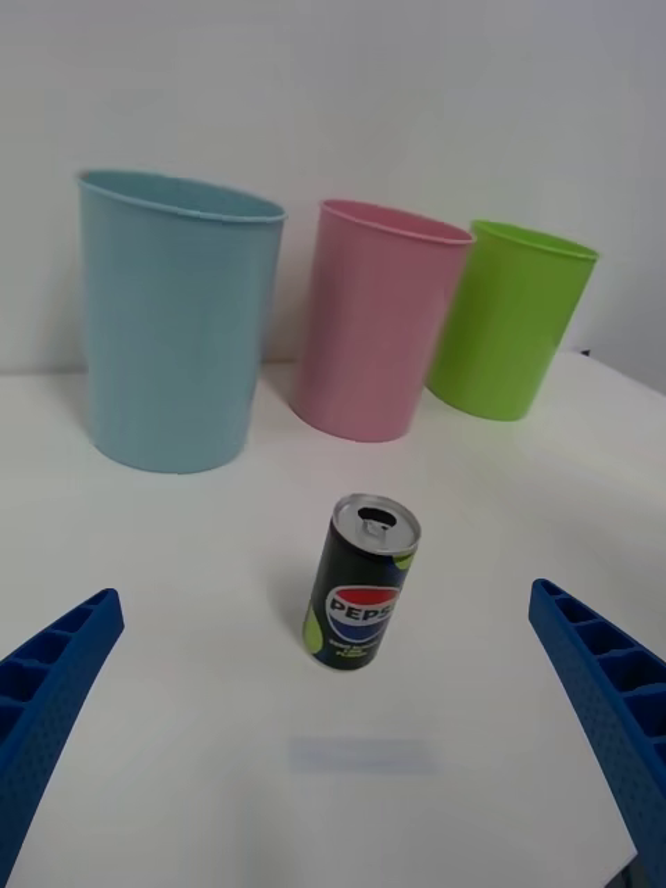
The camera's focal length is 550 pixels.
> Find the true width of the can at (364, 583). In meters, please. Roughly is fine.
about 0.05m
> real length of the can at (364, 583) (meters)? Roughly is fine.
about 0.11m
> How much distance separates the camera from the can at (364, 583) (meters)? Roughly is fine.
about 0.31m
